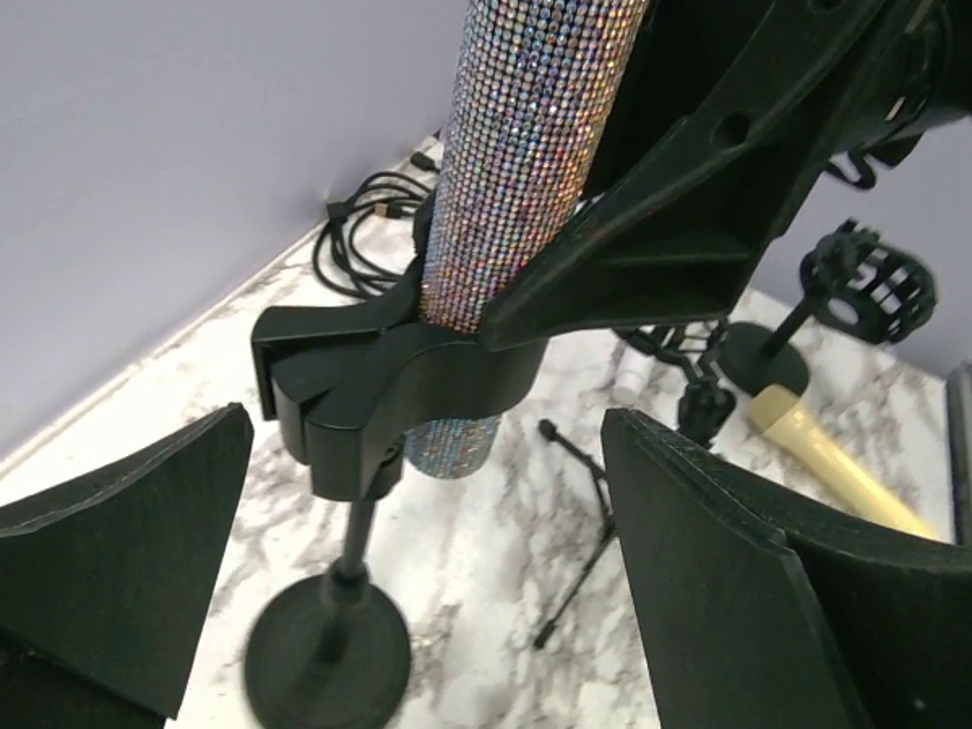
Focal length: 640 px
(1) Would moving the gripper 1.7 centimetres in its pointing direction leave it still before the clip stand at (328, 648)?
Solution: Yes.
(2) Where does the clip stand at (328, 648) sit, left or right, with respect to the gripper?
Solution: left
